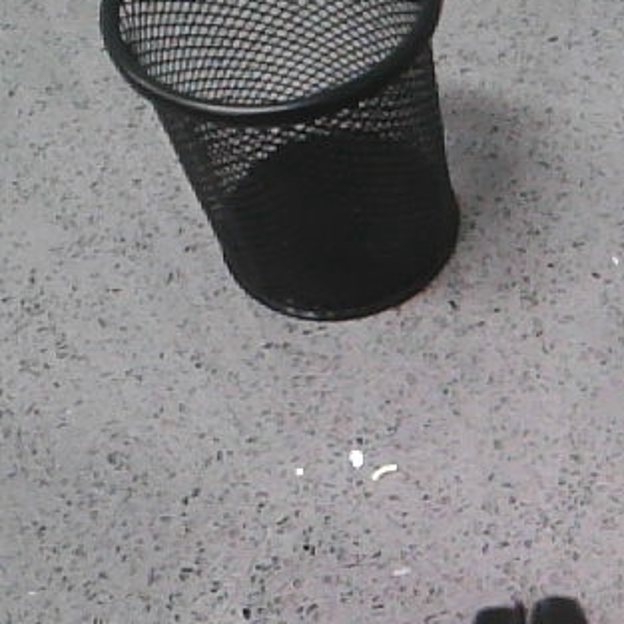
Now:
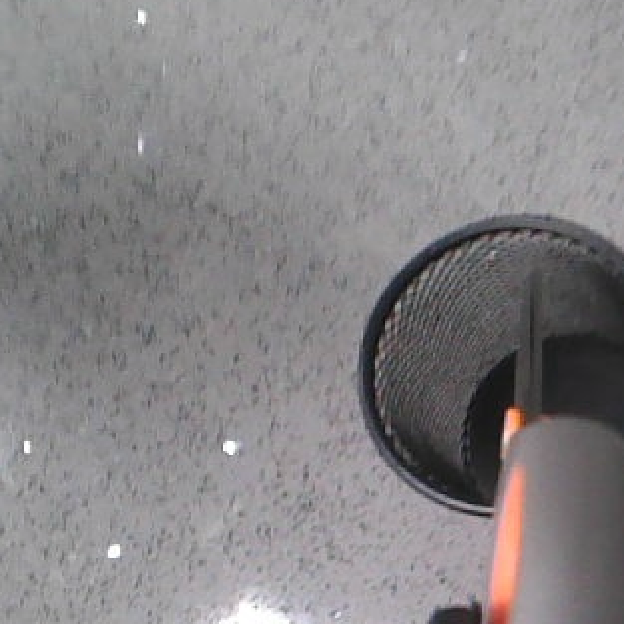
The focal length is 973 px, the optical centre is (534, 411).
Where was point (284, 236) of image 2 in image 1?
[14, 62]
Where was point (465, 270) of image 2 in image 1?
out of view
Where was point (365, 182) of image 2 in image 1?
hidden
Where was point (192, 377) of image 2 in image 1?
out of view
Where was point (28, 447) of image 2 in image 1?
out of view
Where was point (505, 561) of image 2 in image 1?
moved
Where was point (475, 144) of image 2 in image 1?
out of view
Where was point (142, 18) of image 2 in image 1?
out of view
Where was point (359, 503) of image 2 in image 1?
[98, 297]
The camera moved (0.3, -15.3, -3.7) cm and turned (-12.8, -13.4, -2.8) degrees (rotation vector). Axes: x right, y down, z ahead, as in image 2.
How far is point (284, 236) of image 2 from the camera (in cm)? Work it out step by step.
Match in image 1: (14, 62)
Lens distortion: too large to triangulate
Depth ~ 41.0 cm
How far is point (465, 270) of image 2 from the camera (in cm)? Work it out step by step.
Match in image 1: out of view, so can't triangulate
Depth ~ 29.2 cm
